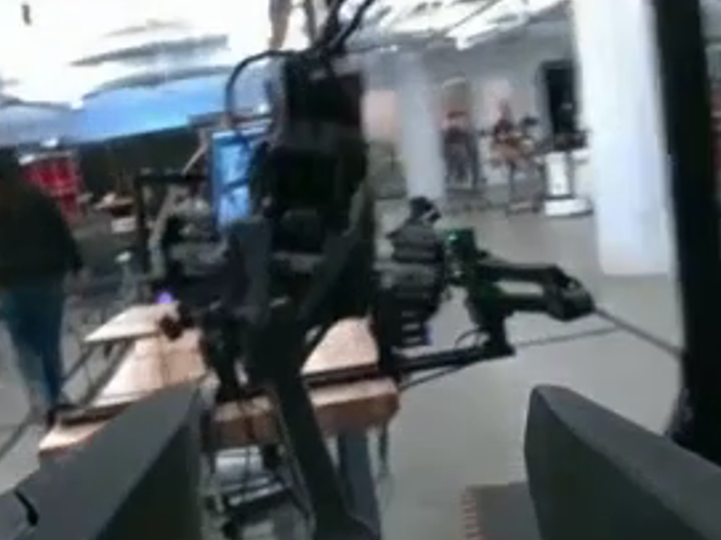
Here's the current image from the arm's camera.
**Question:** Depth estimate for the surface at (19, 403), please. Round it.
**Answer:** Depth: 550 cm.

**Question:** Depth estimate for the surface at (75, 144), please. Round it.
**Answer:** Depth: 582 cm.

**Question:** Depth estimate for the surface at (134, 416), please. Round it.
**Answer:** Depth: 9 cm.

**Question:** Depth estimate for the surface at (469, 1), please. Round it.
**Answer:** Depth: 568 cm.

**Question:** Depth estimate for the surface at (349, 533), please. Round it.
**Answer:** Depth: 80 cm.

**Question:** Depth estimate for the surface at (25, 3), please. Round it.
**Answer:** Depth: 565 cm.

